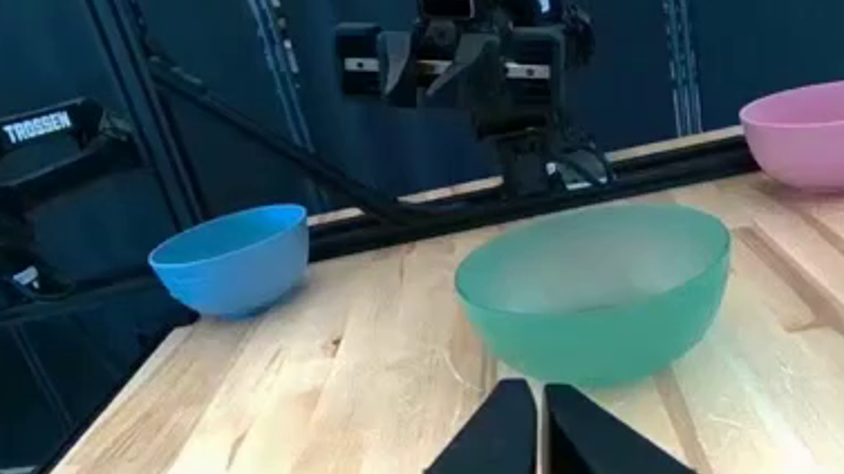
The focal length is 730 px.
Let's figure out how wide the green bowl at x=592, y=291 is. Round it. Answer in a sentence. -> Side to side, the width of the green bowl at x=592, y=291 is about 15 centimeters.
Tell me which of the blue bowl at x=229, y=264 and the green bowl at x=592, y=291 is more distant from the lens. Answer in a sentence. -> Comparing how far the blue bowl at x=229, y=264 and the green bowl at x=592, y=291 are from the camera, the farther is the blue bowl.
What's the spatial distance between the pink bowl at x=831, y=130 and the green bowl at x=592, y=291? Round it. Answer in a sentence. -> Taking depth into account, the pink bowl at x=831, y=130 and the green bowl at x=592, y=291 are 25 centimeters apart.
